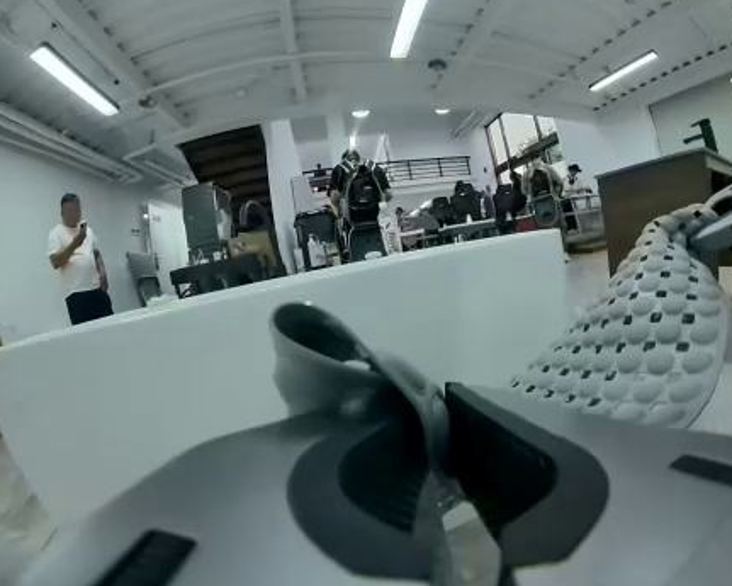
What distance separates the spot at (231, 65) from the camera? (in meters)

That's 1.98 m.

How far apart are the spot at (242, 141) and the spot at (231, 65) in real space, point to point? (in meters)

Roughly 1.16 m in a straight line.

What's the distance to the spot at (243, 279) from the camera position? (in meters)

2.77 m.

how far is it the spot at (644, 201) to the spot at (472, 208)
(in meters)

Roughly 3.31 m in a straight line.

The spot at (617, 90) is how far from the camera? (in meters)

I'd say 2.15 m.

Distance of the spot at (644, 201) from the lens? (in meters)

Estimated at 0.51 m.

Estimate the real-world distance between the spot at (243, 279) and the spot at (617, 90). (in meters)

Around 6.38 m.

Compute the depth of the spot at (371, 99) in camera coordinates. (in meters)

I'd say 2.82 m.

